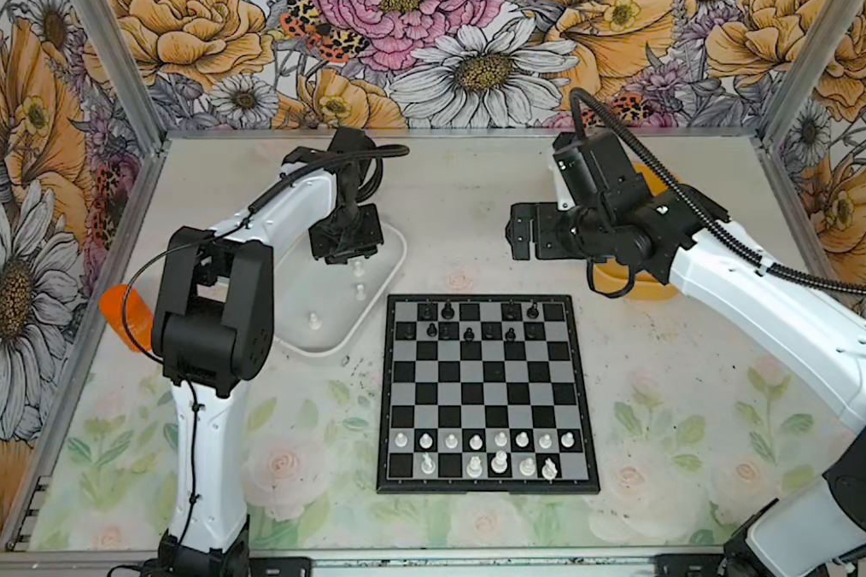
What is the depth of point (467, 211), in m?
1.135
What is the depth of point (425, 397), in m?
0.894
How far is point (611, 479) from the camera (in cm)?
83.6
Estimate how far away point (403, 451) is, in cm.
84.6
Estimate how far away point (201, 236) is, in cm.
58.4
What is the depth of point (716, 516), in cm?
80.8
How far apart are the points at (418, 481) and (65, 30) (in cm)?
84.7
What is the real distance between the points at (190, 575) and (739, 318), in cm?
58.4
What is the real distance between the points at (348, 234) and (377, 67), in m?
0.406
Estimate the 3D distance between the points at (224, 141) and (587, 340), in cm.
77.6
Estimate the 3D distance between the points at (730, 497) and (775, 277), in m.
0.474
